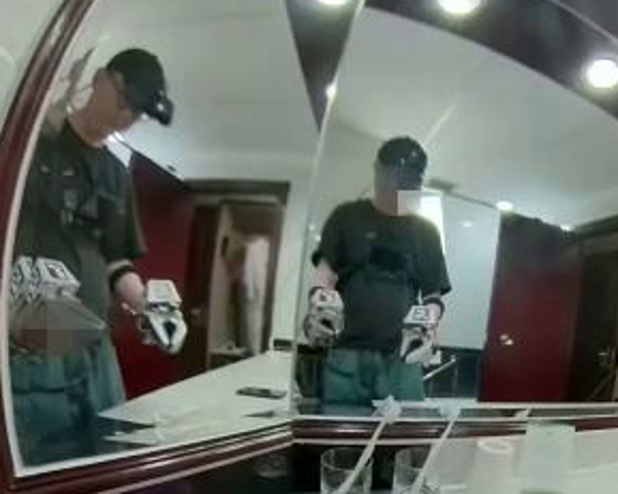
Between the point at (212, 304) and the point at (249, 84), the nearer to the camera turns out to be the point at (249, 84).
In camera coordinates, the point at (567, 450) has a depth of 0.36 m.
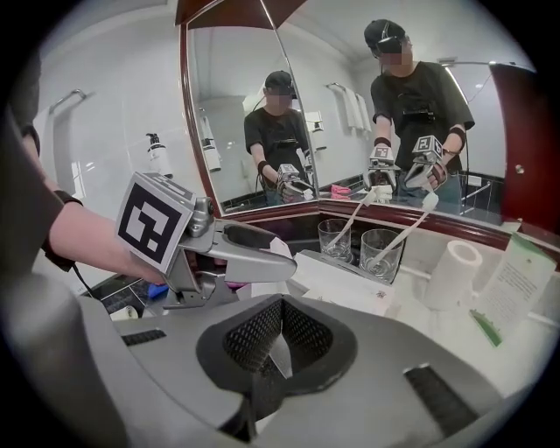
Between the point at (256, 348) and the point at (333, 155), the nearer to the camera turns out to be the point at (256, 348).
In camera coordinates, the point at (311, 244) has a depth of 0.41 m.
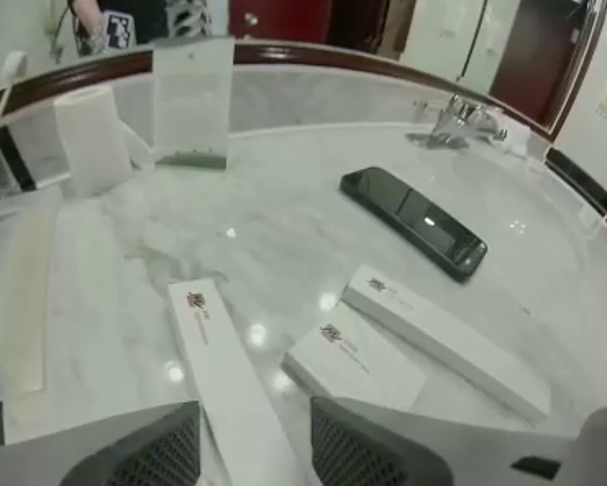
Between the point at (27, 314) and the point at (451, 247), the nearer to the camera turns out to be the point at (27, 314).
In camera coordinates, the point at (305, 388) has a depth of 0.13 m.
